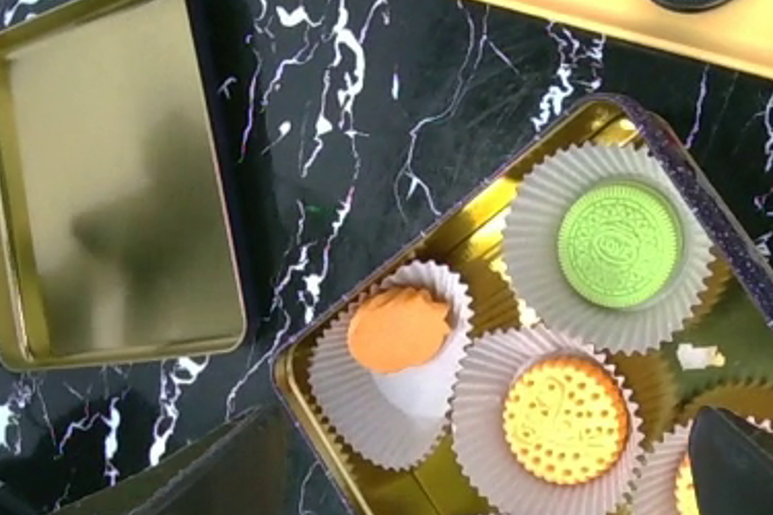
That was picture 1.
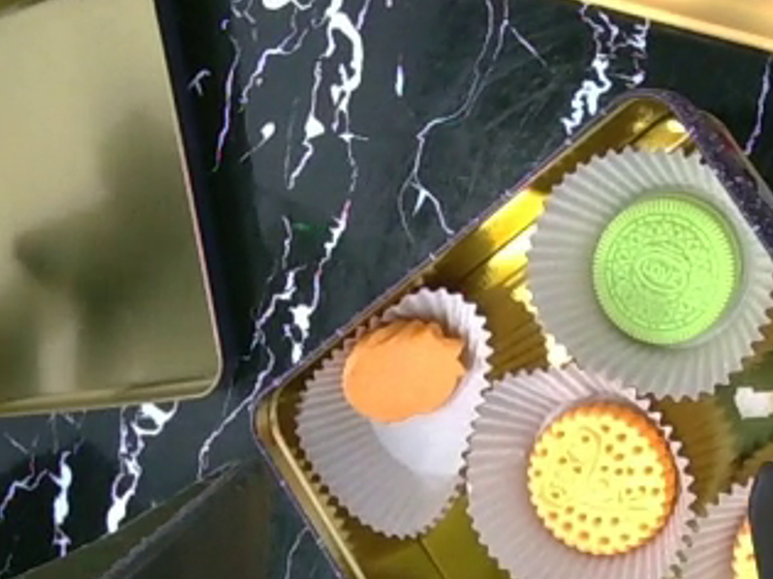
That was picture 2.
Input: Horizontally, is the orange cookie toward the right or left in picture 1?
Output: Right
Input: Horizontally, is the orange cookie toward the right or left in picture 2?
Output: Right
